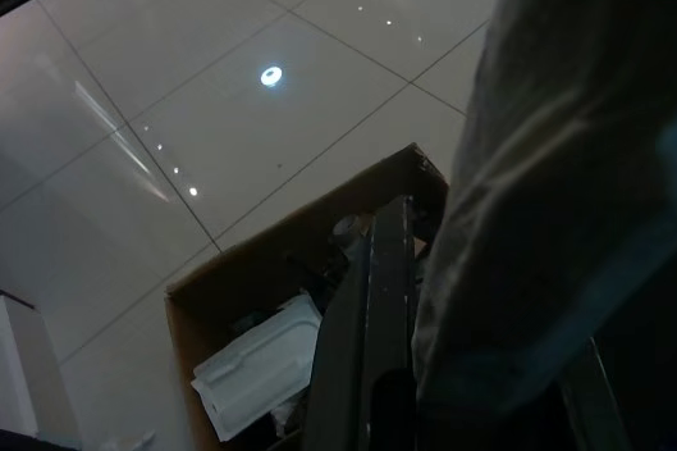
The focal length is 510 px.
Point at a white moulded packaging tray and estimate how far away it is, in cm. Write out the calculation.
Pixel: (262, 368)
Edge pixels: (241, 336), (286, 399)
Apparent size = √((286 - 241)² + (399 - 336)²) = 77 px
Real size ≈ 10.8 cm
Distance = focal length × real size / apparent size = 510 × 10.8 / 77 = 71.5 cm
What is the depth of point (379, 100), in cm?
113.4
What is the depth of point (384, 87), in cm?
115.4
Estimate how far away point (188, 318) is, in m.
0.804
